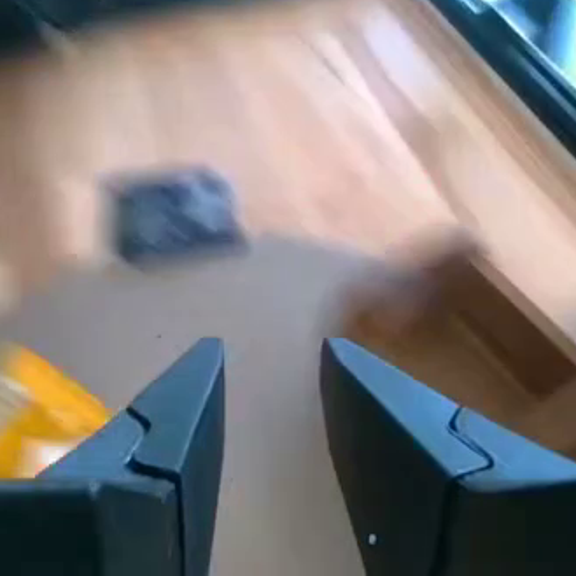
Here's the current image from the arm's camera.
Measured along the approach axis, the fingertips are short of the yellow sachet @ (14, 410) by 13.5 cm.
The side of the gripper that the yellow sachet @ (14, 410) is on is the left.
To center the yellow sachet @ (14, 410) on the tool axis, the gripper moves 11.3 cm to the left and 10.7 cm down.
